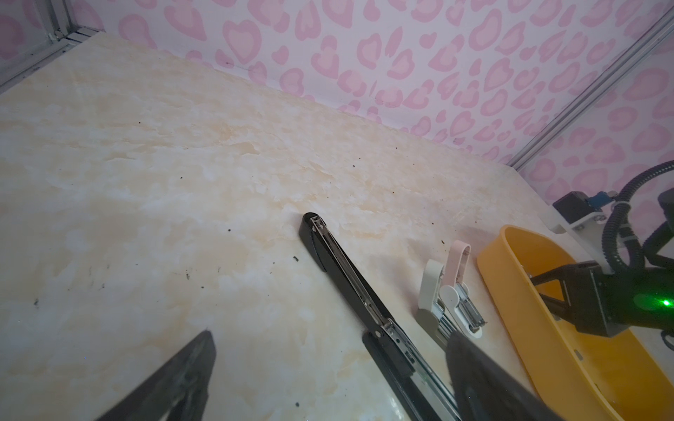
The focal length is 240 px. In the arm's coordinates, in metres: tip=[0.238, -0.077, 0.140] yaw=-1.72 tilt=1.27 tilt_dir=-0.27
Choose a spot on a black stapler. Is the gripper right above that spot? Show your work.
Black stapler: pixel (350, 284)
Going straight down, the gripper lands at: (262, 401)
Offset right in the image ≈ 0.070 m
Offset up in the image ≈ 0.092 m
Image right, in the arm's axes = (cos(yaw), sin(yaw)) = (cos(-1.72), sin(-1.72)) = (-0.149, -0.989)
Image up, in the arm's axes = (-sin(yaw), cos(yaw)) = (0.989, -0.149)
Move = offset right × image right + offset up × image up = 0.070 × (-0.149, -0.989) + 0.092 × (0.989, -0.149) = (0.081, -0.083) m
New position = tip + move = (0.238, -0.077) + (0.081, -0.083) = (0.319, -0.160) m
Distance to move = √(0.081² + (-0.083)²) = 0.116 m
Lined up (within 0.02 m)? 0.116 ≥ 0.02, so no
